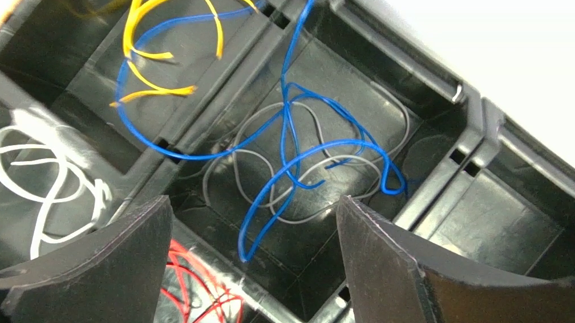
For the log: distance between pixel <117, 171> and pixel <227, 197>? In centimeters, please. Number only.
9.6
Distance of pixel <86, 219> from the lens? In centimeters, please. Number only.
27.2
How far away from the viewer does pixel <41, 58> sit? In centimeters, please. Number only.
21.8
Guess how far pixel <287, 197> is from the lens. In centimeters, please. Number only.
26.6
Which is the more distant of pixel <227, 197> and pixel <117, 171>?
pixel <227, 197>
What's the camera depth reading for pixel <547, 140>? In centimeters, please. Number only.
27.0
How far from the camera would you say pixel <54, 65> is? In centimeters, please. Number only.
23.3
